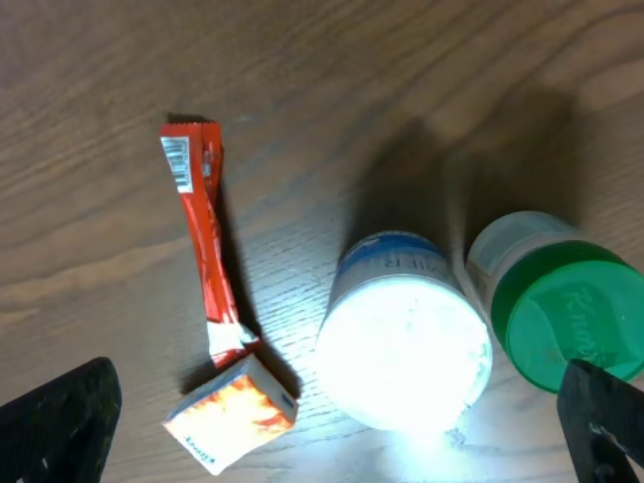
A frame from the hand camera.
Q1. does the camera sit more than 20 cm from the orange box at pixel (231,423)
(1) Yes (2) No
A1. (1) Yes

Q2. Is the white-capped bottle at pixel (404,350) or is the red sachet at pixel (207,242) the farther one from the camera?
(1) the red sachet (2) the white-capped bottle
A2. (1) the red sachet

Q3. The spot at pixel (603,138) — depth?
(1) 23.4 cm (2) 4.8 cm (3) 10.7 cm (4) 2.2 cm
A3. (1) 23.4 cm

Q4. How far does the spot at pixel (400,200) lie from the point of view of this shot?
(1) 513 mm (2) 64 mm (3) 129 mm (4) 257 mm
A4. (4) 257 mm

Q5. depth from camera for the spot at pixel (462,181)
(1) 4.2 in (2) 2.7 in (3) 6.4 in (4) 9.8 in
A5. (4) 9.8 in

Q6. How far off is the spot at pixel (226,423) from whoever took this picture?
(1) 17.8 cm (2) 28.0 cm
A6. (2) 28.0 cm

